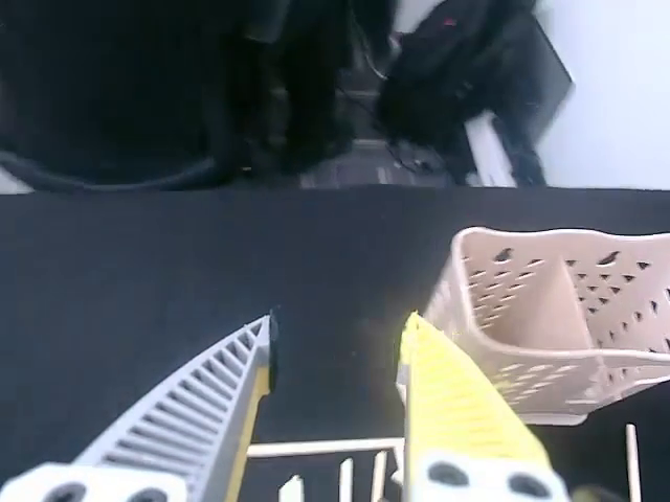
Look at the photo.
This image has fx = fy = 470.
The distance from the camera to pixel (64,332) is 15.5 inches.
Looking through the camera, pixel (648,429) is about 14.6 inches away.
Pixel (387,393) sits 14.8 inches from the camera.
